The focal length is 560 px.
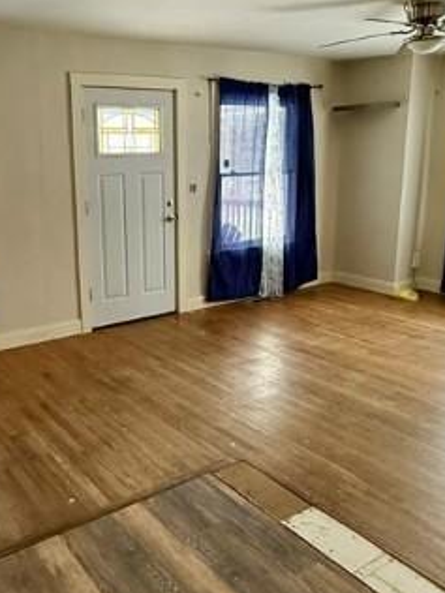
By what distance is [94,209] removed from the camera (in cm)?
447

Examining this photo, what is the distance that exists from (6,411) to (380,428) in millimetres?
2150

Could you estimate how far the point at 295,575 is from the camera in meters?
2.09

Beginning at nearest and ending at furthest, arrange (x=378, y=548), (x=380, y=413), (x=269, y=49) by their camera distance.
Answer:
1. (x=378, y=548)
2. (x=380, y=413)
3. (x=269, y=49)

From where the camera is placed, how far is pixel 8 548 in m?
2.13

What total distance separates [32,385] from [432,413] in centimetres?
248

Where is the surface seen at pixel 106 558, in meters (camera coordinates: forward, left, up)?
(2.10, 0.46, -0.99)

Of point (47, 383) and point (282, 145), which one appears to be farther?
point (282, 145)

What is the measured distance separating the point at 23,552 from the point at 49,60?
11.2 feet

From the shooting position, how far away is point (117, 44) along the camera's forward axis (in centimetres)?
435

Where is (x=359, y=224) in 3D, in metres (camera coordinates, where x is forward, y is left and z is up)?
(6.19, -1.42, 0.79)

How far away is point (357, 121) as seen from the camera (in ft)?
19.7

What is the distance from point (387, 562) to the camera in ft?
7.18

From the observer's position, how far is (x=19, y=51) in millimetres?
3869

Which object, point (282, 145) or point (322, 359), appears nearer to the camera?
point (322, 359)

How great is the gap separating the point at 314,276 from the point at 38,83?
3554 millimetres

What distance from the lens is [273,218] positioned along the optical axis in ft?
18.5

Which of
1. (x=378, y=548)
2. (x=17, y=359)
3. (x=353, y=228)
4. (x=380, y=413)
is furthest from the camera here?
(x=353, y=228)

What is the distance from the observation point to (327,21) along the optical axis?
3953mm

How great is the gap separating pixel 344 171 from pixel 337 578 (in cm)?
488

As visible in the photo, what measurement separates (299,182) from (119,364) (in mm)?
2844

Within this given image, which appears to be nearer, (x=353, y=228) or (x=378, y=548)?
(x=378, y=548)

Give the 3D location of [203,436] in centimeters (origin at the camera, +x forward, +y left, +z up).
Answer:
(304, 13, -75)
